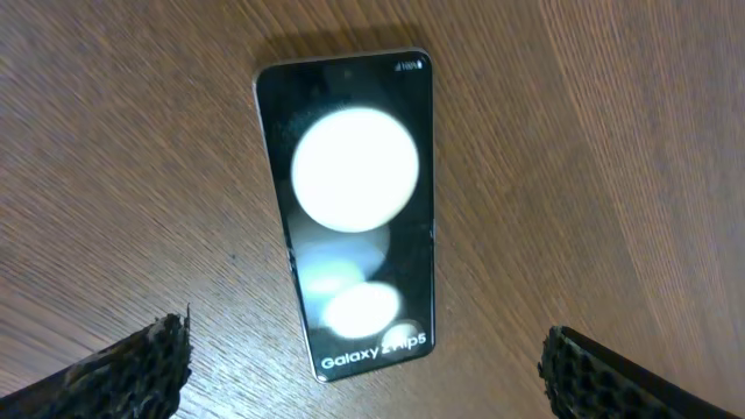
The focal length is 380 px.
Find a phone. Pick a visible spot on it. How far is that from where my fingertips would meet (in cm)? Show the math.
Where the fingertips would meet: at (369, 344), depth: about 9.5 cm
Phone: at (345, 105), depth: about 15.2 cm
Ahead = object depth - fingertip depth = 15.2 - 9.5 = 5.7 cm
Right of the fingertips: about -1.0 cm
Down from the fingertips: about -7.6 cm
Total distance = sqrt(ahead^2 + right^2 + down^2) = sqrt(5.7^2 + (-1.0)^2 + (-7.6)^2) = 9.6 cm
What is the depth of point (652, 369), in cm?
30.8
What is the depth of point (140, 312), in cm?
17.1
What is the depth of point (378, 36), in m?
0.154
